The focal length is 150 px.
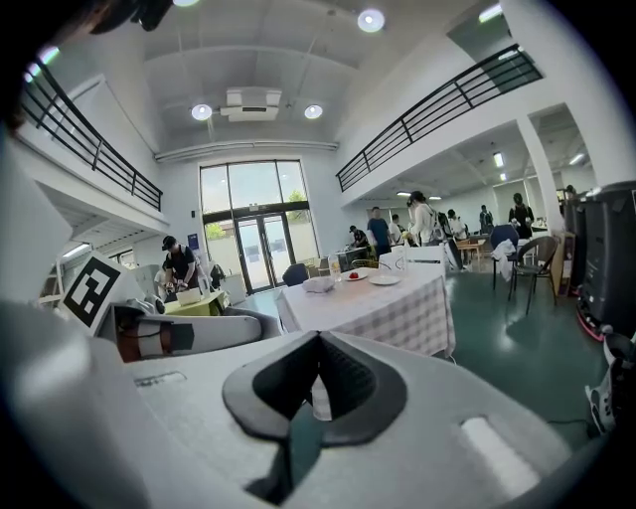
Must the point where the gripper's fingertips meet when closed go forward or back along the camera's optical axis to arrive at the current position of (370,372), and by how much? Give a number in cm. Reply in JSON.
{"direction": "back", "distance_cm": 5.2}

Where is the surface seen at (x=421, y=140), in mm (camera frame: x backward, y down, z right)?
(-2212, -2287, 2029)

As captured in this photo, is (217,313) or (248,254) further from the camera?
(248,254)

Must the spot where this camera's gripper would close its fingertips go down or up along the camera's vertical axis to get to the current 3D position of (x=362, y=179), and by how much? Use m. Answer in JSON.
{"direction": "up", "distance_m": 2.268}

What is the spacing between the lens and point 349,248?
3.969 metres

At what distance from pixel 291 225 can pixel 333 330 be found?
446.3 cm

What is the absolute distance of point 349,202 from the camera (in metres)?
4.796

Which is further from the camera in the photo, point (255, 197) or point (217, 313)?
point (255, 197)

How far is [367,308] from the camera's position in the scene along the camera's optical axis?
476 mm

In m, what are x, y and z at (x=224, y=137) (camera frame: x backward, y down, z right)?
(-3.275, -3.444, -2.799)

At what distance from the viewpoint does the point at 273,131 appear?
12.632 feet

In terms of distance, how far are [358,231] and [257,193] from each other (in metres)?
3.309

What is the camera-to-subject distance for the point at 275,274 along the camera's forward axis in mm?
4387

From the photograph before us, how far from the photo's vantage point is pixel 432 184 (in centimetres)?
372.9

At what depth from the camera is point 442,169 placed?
9.312ft

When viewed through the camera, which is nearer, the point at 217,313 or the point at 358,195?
the point at 217,313

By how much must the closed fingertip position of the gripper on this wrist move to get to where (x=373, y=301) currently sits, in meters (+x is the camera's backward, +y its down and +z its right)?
(-0.415, 0.117, 0.202)

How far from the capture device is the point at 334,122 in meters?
4.230

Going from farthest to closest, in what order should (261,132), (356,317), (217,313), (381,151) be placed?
(261,132)
(381,151)
(217,313)
(356,317)

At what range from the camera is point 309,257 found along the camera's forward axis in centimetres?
477.0

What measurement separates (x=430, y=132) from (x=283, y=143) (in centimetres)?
401.4

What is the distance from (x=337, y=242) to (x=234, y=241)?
3180mm

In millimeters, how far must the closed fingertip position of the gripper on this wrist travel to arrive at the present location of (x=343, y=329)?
352

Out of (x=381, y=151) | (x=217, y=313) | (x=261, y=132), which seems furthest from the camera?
(x=261, y=132)

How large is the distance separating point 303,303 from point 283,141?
510.0cm

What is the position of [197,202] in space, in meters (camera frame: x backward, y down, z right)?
(-3.355, -1.473, -3.396)

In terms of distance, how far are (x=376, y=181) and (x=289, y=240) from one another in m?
2.993
